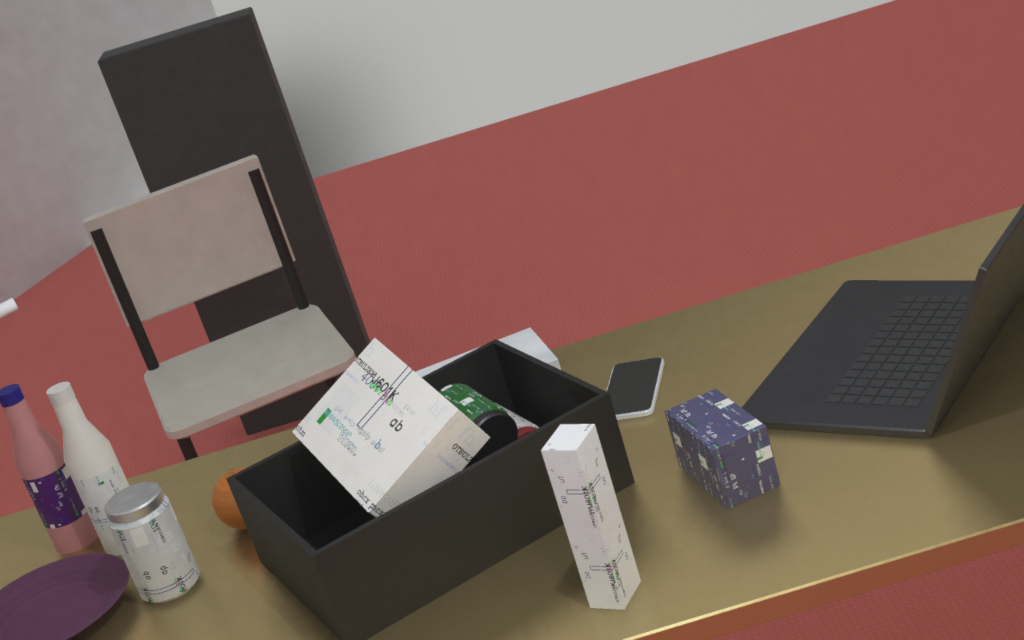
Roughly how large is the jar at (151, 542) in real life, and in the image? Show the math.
Physical size ≈ 14.3 cm
Edges: (127, 487), (176, 598)
Apparent size = sqrt((176 - 127)^2 + (598 - 487)^2) = 121 px
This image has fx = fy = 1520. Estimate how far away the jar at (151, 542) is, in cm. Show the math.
Distance from the camera = focal length * physical size / apparent size = 1520 * 14.3 / 121 = 179.6 cm
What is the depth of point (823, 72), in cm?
568.4
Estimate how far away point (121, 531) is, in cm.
176.0
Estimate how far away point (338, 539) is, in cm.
157.8
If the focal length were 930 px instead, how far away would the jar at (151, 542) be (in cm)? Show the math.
Distance from the camera = focal length * physical size / apparent size = 930 * 14.3 / 121 = 109.9 cm
